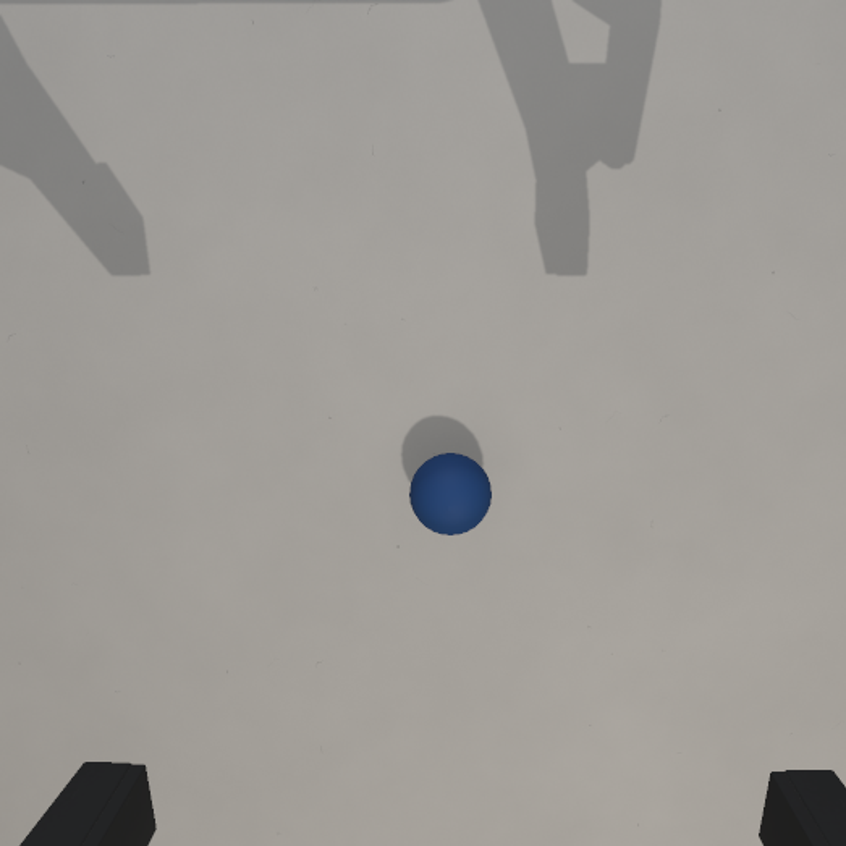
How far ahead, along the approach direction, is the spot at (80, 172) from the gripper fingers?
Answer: 145 mm.
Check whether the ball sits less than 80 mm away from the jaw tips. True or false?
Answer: False.
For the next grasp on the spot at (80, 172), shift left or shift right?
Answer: Left.
